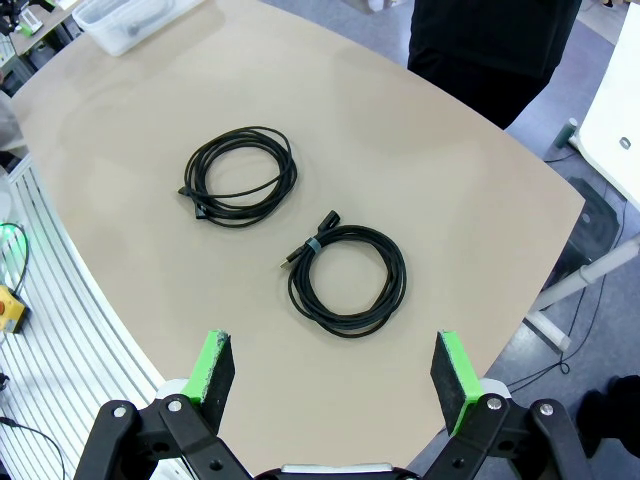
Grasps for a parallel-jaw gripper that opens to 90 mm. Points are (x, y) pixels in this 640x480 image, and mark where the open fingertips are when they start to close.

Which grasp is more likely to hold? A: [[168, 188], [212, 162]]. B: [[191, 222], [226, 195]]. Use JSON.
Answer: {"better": "B", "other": "slips"}

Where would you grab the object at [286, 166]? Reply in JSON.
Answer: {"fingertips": [[187, 224], [230, 193]]}

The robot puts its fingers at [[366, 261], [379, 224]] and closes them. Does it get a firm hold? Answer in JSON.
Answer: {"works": true}

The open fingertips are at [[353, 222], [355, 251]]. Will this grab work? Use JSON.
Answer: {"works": true}

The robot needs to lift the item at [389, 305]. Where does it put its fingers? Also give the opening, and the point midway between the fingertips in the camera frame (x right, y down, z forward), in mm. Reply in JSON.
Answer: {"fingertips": [[282, 275], [320, 276]], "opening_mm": 47, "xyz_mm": [-23, 33, 438]}

